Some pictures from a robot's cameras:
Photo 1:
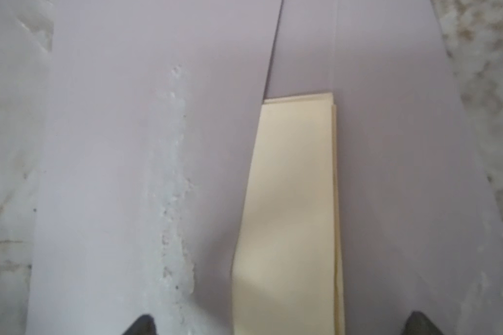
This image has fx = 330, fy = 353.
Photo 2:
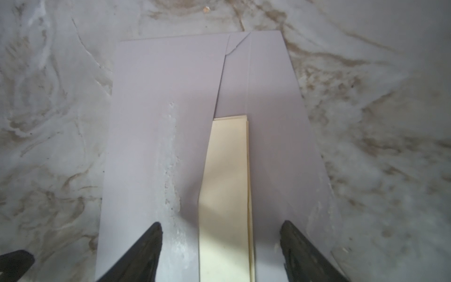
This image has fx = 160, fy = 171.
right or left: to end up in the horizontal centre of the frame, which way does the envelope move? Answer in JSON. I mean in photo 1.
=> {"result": "right"}
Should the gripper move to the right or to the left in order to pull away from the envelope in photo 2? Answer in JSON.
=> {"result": "right"}
